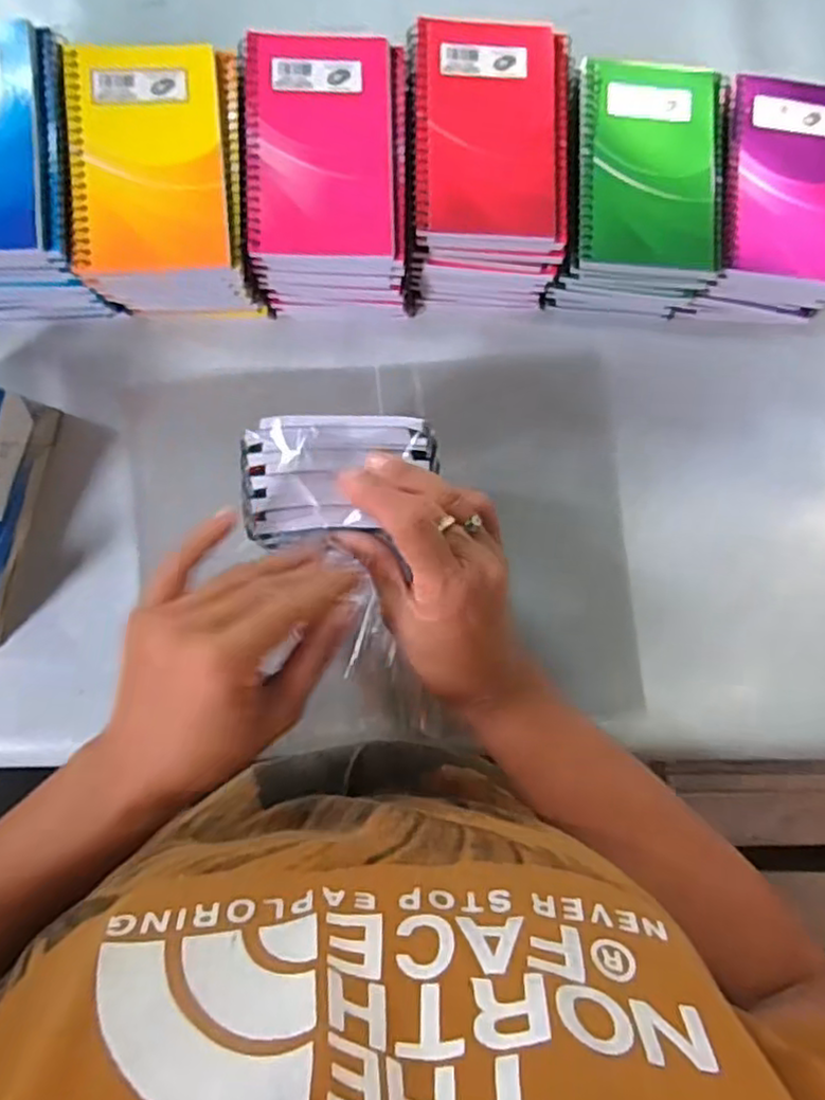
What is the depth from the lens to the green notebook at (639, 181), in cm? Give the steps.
Edges: (649, 62), (646, 276)
Physical size parallel to the image plane: about 13.0 cm
Size in the image = sqrt((649 - 646)^2 + (276 - 62)^2) = 214 px
Focal length: about 700 px
Distance = focal length * physical size / size in the image = 700 * 13.0 / 214 = 42.5 cm
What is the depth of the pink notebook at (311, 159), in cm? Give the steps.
Edges: (318, 35), (324, 258)
Physical size parallel to the image plane: about 12.9 cm
Size in the image = sqrt((324 - 318)^2 + (258 - 35)^2) = 223 px
Distance = focal length * physical size / size in the image = 700 * 12.9 / 223 = 40.5 cm
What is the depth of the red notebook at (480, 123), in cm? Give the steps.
Edges: (490, 21), (488, 252)
Physical size parallel to the image plane: about 13.5 cm
Size in the image = sqrt((490 - 488)^2 + (252 - 21)^2) = 231 px
Distance = focal length * physical size / size in the image = 700 * 13.5 / 231 = 40.9 cm
